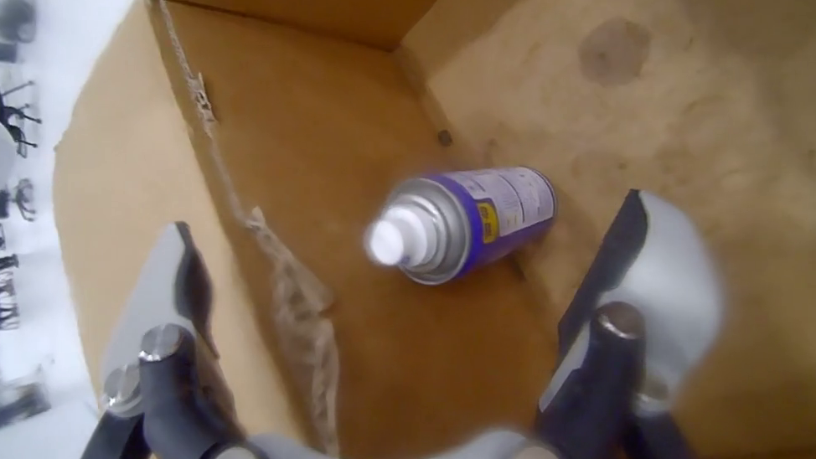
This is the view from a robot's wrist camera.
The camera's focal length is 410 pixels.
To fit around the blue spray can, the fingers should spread 38 millimeters.
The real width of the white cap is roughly 28 millimeters.
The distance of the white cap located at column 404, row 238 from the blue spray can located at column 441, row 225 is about 15 millimeters.
